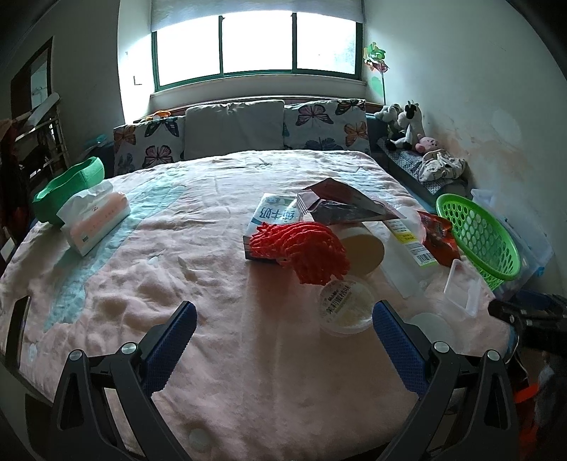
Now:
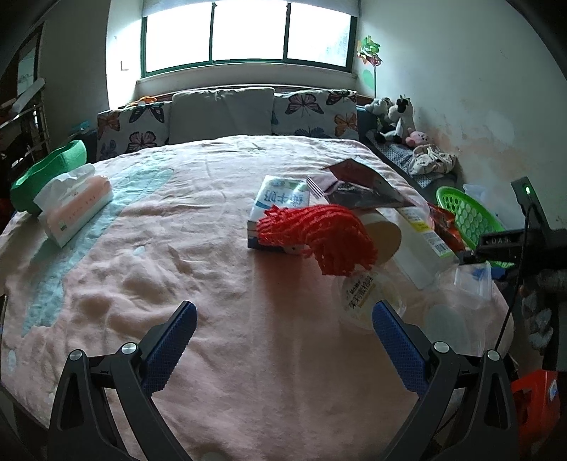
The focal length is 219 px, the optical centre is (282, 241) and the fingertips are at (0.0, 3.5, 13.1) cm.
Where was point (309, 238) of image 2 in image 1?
[287, 252]
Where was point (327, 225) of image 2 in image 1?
[302, 240]
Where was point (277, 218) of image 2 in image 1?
[266, 233]
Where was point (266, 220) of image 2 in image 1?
[258, 235]
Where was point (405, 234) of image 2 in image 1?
[391, 245]
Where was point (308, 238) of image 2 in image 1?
[286, 252]
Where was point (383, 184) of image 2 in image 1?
[363, 199]
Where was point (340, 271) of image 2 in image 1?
[317, 280]
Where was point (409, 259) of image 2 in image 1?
[398, 268]
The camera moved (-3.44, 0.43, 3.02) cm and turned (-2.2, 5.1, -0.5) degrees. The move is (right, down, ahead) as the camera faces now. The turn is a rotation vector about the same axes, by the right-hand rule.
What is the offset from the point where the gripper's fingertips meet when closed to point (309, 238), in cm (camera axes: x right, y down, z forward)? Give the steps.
In image 1: (287, 252)
Lens distortion: small
With the camera's turn undone = (287, 252) rotated by (2.2, -5.1, 0.5) degrees = (267, 244)
Disparity in x = 267 − 309 = -42 px
Pixels from centre = 267 − 282 = -15 px
Depth = (focal length × move right − pixels from centre × move ahead) ÷ disparity = (219 × (-3.44) − (-15) × 3.02) ÷ (-42) = (-753.36 − (-45.3)) ÷ (-42) = -708.06 ÷ (-42) = 16.9 cm
Right of the camera = (x − centre x) × depth ÷ focal length = (309 − 282) × 16.9 ÷ 219 = 2.1 cm
Down from the camera = (y − centre y) × depth ÷ focal length = (238 − 241) × 16.9 ÷ 219 = -0.2 cm
From the fingertips = (right, down, depth) − fingertips = (2.1, -0.2, 16.9) − (0.0, 3.5, 13.1) = (2.1, -3.7, 3.8) cm
If I closed now, would that point be between the fingertips? no
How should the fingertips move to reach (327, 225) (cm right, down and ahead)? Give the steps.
In image 1: (302, 240)
Lens distortion: small
With the camera's turn undone = (302, 240) rotated by (2.2, -5.1, 0.5) degrees = (283, 232)
Disparity in x = 283 − 327 = -44 px
Pixels from centre = 283 − 282 = 1 px
Depth = (focal length × move right − pixels from centre × move ahead) ÷ disparity = (219 × (-3.44) − 1 × 3.02) ÷ (-44) = (-753.36 − 3.02) ÷ (-44) = -756.38 ÷ (-44) = 17.2 cm
Right of the camera = (x − centre x) × depth ÷ focal length = (327 − 282) × 17.2 ÷ 219 = 3.5 cm
Down from the camera = (y − centre y) × depth ÷ focal length = (225 − 241) × 17.2 ÷ 219 = -1.3 cm
From the fingertips = (right, down, depth) − fingertips = (3.5, -1.3, 17.2) − (0.0, 3.5, 13.1) = (3.5, -4.8, 4.1) cm
If I closed now, would that point be between the fingertips? no
